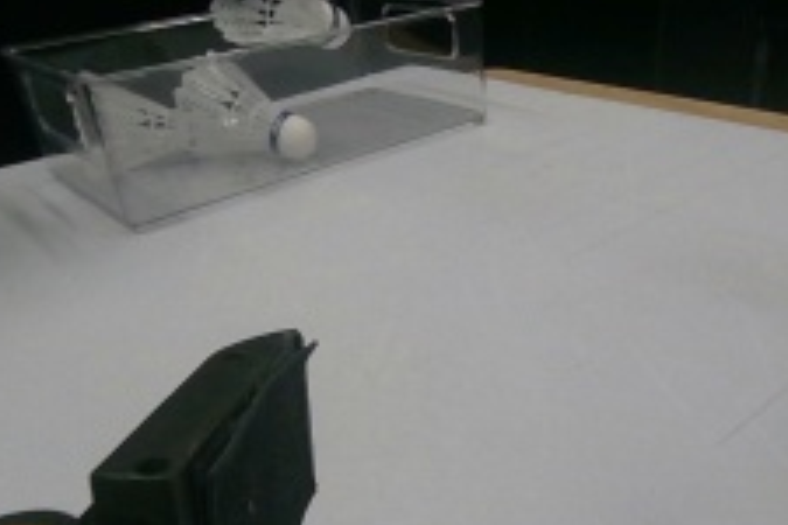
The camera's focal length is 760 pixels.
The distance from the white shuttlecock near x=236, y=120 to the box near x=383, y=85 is 9.3cm.
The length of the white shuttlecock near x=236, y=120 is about 6.1cm.
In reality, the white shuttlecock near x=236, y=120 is 3.8cm wide.
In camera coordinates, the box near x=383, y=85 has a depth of 45.2cm.
